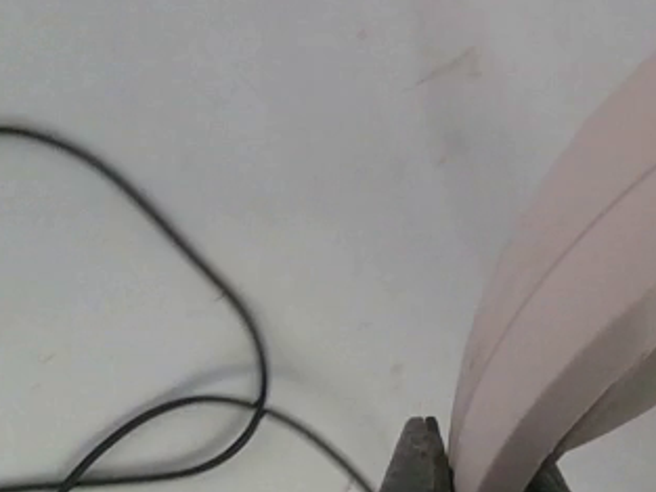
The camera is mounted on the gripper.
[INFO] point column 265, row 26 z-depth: 258 millimeters
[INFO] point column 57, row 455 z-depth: 257 millimeters
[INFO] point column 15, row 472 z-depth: 258 millimeters
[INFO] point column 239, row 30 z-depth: 260 millimeters
